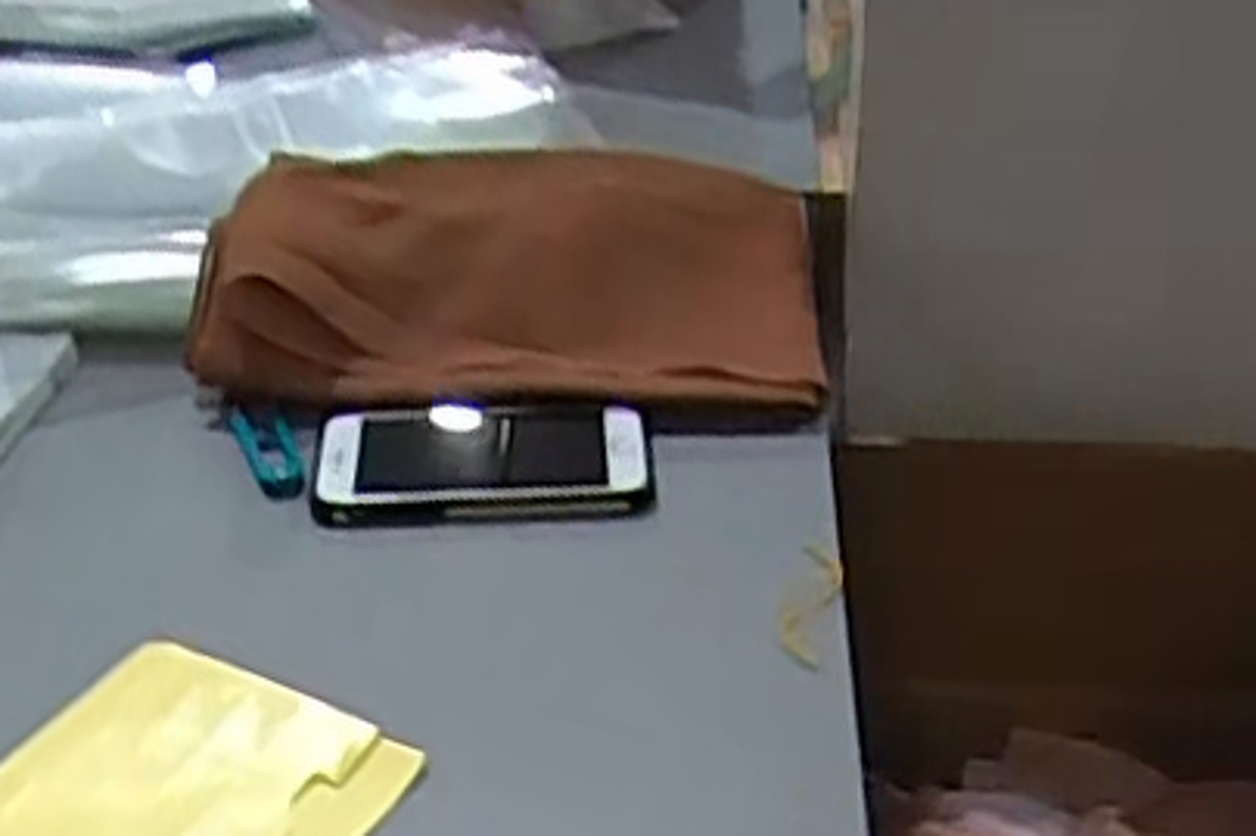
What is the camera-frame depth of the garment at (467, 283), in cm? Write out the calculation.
Edge pixels: (198, 286), (816, 290)
Real span across the line of sight ~ 26.8 cm
Apparent span = sqrt((816 - 198)**2 + (290 - 286)**2) = 618 px
Focal length ~ 1780 px
Distance from the camera = focal length * real span / apparent span = 1780 * 26.8 / 618 = 77.2 cm
